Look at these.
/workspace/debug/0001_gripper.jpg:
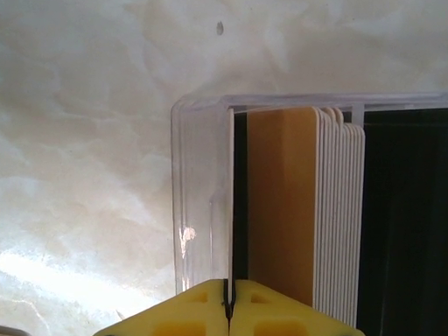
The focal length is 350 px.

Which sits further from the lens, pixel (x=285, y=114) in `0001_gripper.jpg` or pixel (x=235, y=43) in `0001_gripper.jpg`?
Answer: Pixel (x=235, y=43) in `0001_gripper.jpg`.
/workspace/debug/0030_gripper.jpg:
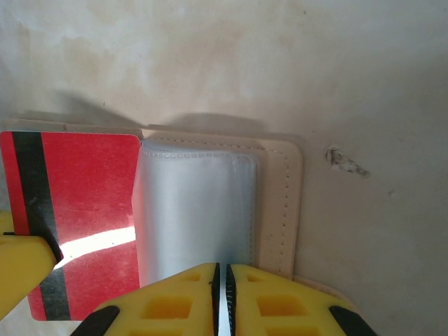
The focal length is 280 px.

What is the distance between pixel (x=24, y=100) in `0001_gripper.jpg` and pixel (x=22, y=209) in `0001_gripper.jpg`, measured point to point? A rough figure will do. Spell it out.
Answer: Four centimetres.
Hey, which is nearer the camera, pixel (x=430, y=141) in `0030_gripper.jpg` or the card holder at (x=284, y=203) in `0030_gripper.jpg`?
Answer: Pixel (x=430, y=141) in `0030_gripper.jpg`.
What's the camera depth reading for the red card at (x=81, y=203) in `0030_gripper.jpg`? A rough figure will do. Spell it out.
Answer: Eleven centimetres.
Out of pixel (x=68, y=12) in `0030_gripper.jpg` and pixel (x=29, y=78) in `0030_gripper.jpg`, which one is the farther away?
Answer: Pixel (x=29, y=78) in `0030_gripper.jpg`.
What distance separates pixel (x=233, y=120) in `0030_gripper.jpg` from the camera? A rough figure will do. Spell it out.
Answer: Nine centimetres.
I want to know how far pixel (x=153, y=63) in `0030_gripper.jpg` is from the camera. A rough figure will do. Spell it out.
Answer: Ten centimetres.
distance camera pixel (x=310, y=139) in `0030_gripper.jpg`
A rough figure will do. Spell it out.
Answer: Eight centimetres.
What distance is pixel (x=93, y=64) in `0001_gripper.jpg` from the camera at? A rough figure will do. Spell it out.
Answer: Thirteen centimetres.
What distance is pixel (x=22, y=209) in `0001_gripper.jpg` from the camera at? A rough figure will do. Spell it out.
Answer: Thirteen centimetres.
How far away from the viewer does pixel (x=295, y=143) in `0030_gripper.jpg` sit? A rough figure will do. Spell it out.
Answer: Eight centimetres.
